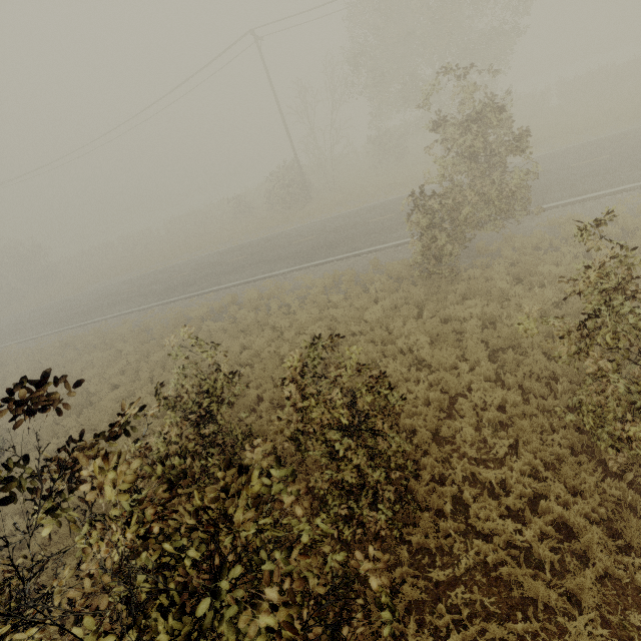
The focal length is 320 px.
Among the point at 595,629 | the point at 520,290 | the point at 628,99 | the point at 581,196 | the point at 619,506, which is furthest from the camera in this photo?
the point at 628,99

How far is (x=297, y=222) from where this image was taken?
24969mm

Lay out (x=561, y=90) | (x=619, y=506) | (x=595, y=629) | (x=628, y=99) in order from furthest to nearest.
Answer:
(x=561, y=90) → (x=628, y=99) → (x=619, y=506) → (x=595, y=629)

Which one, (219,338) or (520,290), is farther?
(219,338)

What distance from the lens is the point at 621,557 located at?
470 centimetres

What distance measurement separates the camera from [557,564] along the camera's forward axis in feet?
15.9

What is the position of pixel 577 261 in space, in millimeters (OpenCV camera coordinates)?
(8229, -1877, 10266)

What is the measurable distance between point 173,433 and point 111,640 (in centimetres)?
340

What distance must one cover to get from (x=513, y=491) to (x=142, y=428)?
34.4 ft

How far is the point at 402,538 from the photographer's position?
19.9 ft

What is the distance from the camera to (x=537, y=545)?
521cm

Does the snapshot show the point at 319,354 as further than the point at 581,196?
No

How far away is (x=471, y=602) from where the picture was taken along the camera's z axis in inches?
200

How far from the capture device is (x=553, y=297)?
9125 millimetres

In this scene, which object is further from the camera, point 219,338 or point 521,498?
point 219,338

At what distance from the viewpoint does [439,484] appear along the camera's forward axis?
6613 millimetres

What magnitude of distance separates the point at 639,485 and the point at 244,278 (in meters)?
17.3

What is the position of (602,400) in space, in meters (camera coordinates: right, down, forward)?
(4.21, 1.19, 4.79)

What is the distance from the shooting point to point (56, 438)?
39.9 ft
